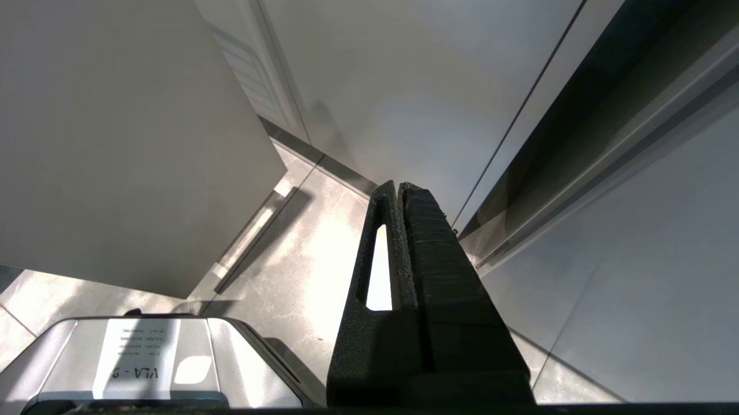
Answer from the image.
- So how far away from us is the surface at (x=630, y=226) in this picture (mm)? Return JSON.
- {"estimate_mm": 270}
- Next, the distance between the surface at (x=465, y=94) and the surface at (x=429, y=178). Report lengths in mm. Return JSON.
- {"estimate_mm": 213}
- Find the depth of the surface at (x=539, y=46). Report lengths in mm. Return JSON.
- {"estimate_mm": 278}
